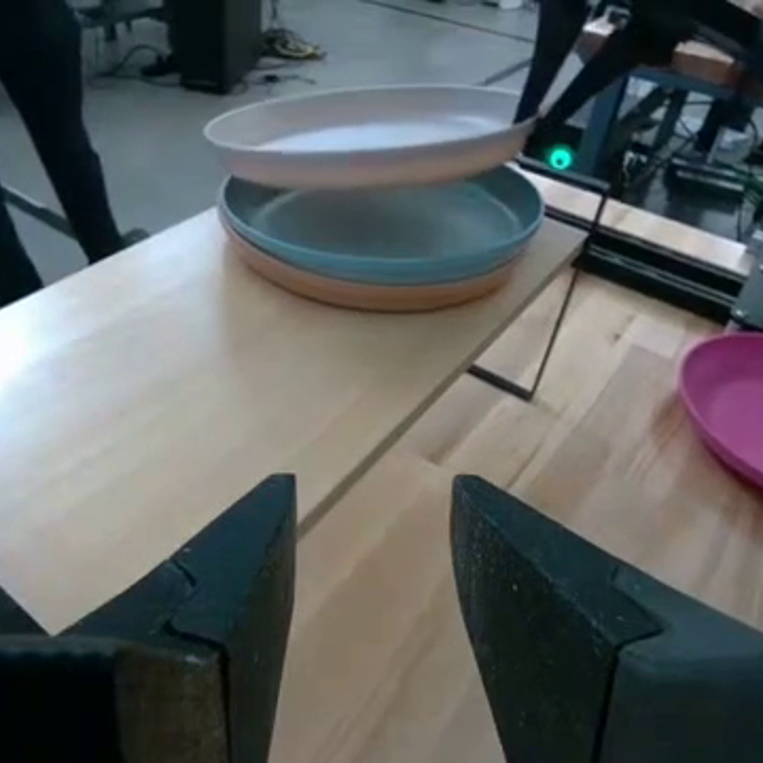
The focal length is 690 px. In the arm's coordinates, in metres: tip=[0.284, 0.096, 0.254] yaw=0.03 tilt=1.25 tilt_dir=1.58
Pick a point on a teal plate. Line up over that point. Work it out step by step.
Teal plate: pixel (384, 219)
Going straight down, the gripper lands: below the picture
Error right in the picture ≈ 0.032 m
Error up in the picture ≈ 0.307 m
Picture right, in the arm's axes = (cos(yaw), sin(yaw)) = (cos(0.03), sin(0.03)) = (1.000, 0.030)
Picture up, in the arm's axes = (-sin(yaw), cos(yaw)) = (-0.030, 1.000)
Move = error right × picture right + error up × picture up = 0.032 × (1.000, 0.030) + 0.307 × (-0.030, 1.000) = (0.023, 0.308) m
Goal = tip + move = (0.284, 0.096) + (0.023, 0.308) = (0.307, 0.404) m
Distance to move = √(0.023² + 0.308²) = 0.309 m
Already lined up (within 0.02 m)? 0.309 ≥ 0.02, so no
